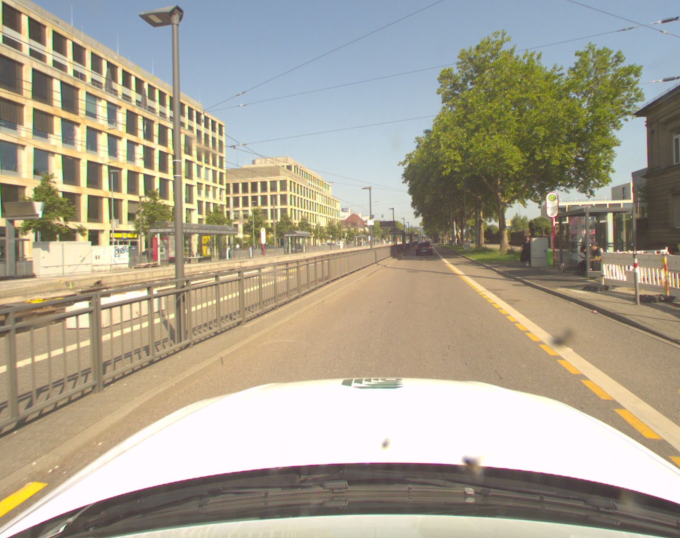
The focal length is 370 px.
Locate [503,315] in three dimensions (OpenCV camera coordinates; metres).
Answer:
(3.43, 0.93, 7.52)

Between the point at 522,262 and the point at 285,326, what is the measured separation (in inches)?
665

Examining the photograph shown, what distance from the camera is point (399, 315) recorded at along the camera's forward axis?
7673mm

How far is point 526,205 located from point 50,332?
44.2 meters

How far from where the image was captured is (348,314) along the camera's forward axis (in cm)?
788

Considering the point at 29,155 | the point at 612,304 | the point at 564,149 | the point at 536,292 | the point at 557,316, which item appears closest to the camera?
the point at 557,316

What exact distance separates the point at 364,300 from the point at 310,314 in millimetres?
2107

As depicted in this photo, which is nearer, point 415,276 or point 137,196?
point 415,276

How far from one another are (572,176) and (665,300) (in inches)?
1217

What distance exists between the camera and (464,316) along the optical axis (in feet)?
24.1

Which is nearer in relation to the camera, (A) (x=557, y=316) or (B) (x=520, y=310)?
(A) (x=557, y=316)

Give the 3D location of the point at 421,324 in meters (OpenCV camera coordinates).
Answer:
(1.56, 1.00, 6.82)

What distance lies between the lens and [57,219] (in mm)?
31183

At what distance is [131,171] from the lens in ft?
155

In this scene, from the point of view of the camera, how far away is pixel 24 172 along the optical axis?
3544cm

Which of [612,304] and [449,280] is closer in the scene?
[612,304]

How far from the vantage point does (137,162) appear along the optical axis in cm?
4826

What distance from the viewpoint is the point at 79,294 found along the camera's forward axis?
48.9 ft

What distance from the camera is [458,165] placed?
24.4 metres

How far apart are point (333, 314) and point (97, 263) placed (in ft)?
62.9

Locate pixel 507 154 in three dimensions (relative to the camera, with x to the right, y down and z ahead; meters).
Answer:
(10.47, -7.03, 21.66)

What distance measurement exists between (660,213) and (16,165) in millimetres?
51920

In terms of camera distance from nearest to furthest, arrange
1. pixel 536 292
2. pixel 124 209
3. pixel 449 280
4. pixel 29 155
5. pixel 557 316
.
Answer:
pixel 557 316 < pixel 536 292 < pixel 449 280 < pixel 29 155 < pixel 124 209
